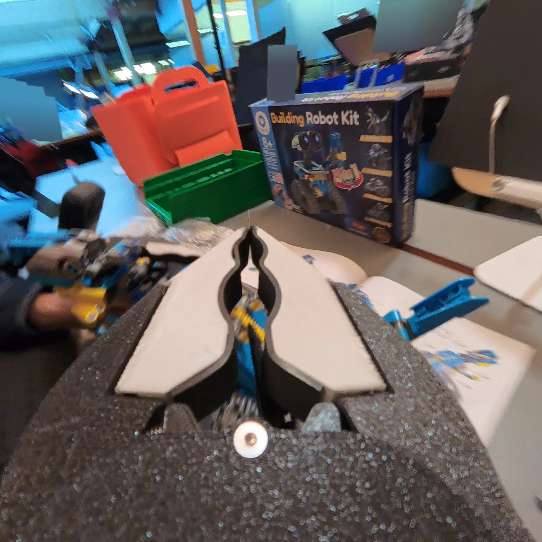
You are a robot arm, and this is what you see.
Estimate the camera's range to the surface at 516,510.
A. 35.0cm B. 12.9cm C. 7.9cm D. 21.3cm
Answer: D
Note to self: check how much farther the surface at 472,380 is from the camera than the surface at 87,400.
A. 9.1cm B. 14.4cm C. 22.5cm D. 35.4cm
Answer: C
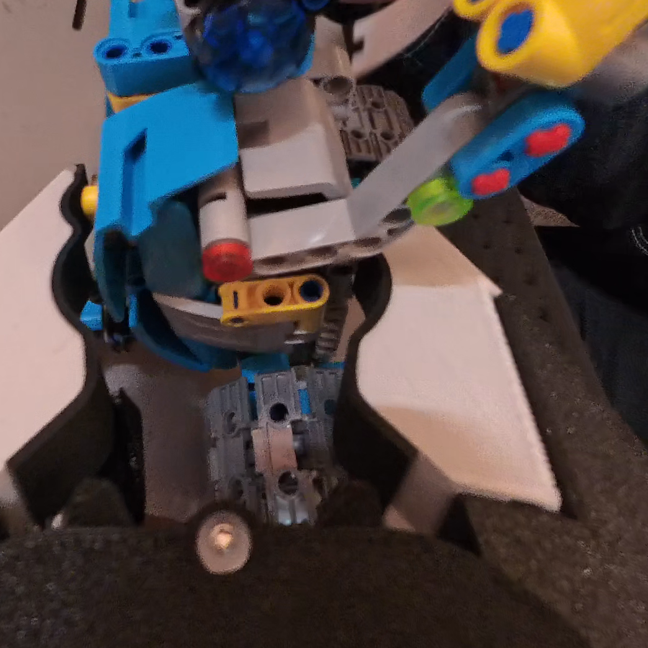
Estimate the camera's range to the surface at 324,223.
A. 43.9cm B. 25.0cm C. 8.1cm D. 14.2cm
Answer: C
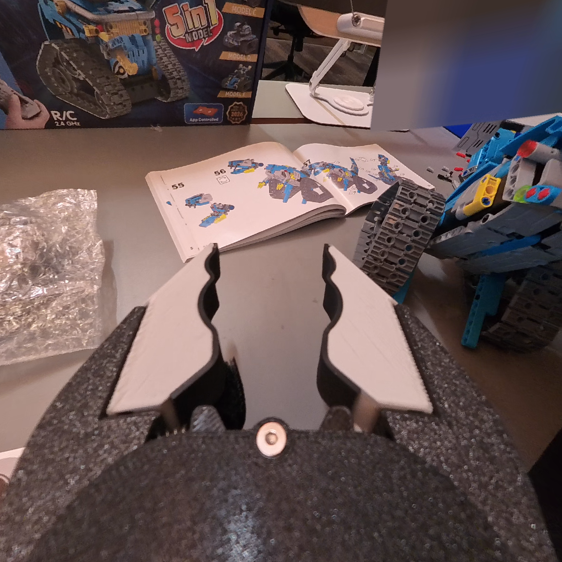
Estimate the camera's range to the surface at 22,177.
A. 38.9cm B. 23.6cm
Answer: B
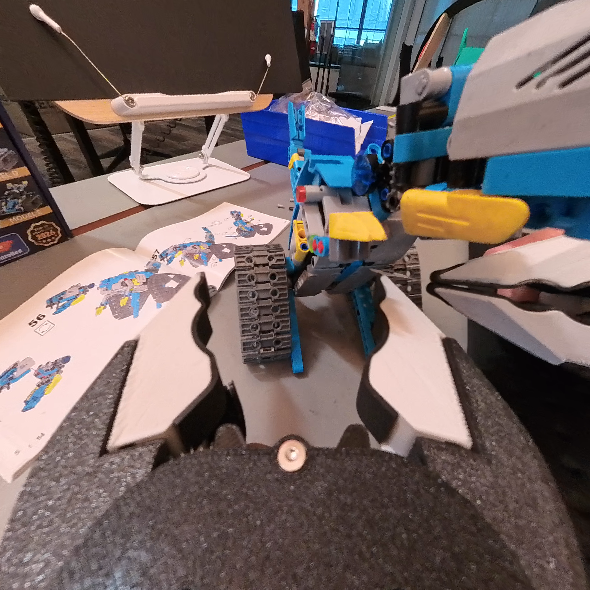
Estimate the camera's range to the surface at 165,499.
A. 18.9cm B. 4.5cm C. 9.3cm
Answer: B
